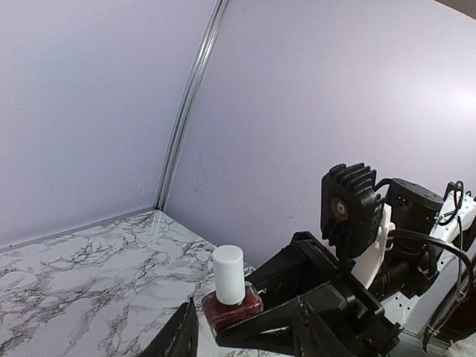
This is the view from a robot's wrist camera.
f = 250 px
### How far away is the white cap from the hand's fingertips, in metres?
roughly 0.034 m

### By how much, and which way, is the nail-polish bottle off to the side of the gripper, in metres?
left 0.005 m

